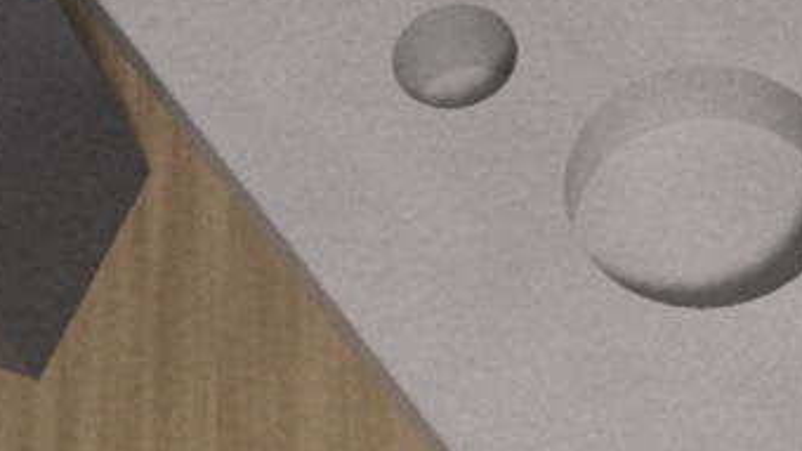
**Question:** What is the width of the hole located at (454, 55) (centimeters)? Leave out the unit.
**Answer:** 2.0

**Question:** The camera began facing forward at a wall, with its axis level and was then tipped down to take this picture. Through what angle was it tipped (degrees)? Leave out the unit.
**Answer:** 60

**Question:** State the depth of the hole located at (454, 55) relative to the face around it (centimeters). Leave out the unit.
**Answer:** 1.8

